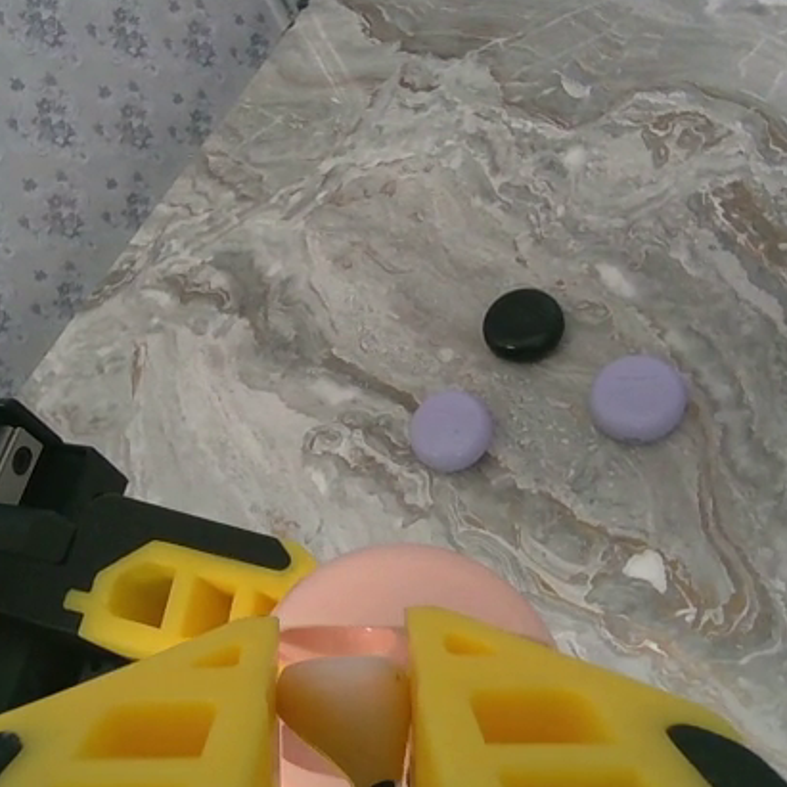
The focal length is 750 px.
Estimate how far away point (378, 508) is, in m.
0.456
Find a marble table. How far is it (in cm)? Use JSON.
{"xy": [523, 136], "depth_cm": 55.5}
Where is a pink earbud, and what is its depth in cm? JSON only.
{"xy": [347, 711], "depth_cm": 8.4}
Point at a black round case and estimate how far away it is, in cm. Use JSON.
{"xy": [525, 322], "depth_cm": 45.3}
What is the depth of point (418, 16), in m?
0.686
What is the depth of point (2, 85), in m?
0.642
